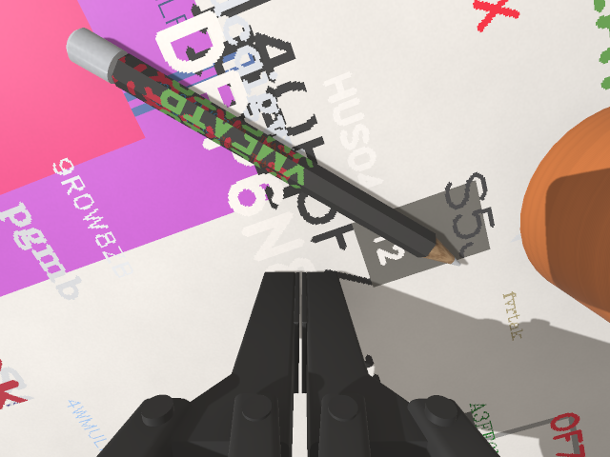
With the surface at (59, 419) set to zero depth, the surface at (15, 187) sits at -0.026 m.
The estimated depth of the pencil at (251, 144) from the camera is 0.087 m.
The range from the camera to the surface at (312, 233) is 0.103 m.
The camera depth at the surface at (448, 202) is 0.100 m.
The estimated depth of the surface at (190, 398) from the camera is 0.121 m.
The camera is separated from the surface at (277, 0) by 0.084 m.
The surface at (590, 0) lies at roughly 0.085 m from the camera.
